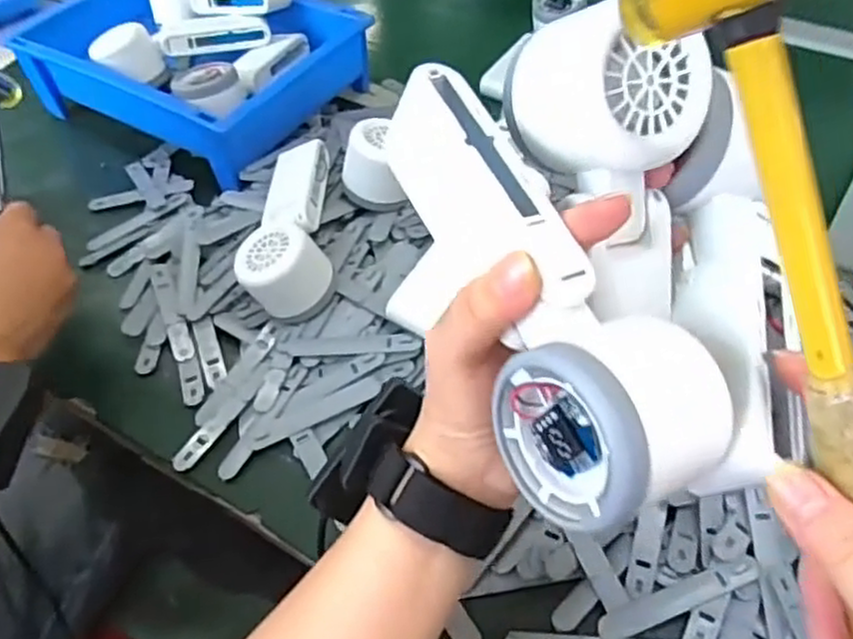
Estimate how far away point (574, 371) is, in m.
0.214
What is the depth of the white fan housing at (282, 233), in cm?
54.8
